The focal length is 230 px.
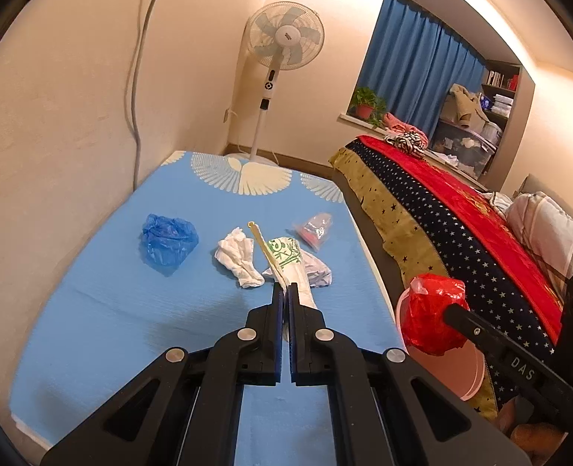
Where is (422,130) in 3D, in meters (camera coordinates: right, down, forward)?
(1.528, -1.146, 2.069)

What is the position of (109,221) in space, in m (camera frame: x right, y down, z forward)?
(-0.283, -0.019, 0.289)

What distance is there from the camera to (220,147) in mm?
1329

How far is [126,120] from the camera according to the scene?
0.280m

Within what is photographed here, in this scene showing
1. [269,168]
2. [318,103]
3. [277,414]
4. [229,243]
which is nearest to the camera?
[277,414]

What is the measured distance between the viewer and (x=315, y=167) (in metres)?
1.685

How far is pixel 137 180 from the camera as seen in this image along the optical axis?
38.7 centimetres

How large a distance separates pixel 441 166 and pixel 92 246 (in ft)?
7.689

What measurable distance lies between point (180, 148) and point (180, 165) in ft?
0.526

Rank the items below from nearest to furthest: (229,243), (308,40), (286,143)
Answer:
(229,243) → (308,40) → (286,143)

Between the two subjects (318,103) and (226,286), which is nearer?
(226,286)

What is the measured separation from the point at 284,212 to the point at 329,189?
17.0 centimetres

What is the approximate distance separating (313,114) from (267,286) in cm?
148.5

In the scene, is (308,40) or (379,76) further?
(379,76)

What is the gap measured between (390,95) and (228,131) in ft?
5.566

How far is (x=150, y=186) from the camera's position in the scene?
397mm

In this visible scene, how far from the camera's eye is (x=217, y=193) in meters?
0.454

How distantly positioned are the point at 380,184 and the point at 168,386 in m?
0.890

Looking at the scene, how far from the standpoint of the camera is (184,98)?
0.507m

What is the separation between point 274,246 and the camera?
0.182m

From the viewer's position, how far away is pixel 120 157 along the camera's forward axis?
300mm

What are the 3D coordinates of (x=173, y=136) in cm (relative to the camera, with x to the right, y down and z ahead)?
(-30.4, -25.8, 52.5)

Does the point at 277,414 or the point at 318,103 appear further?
the point at 318,103
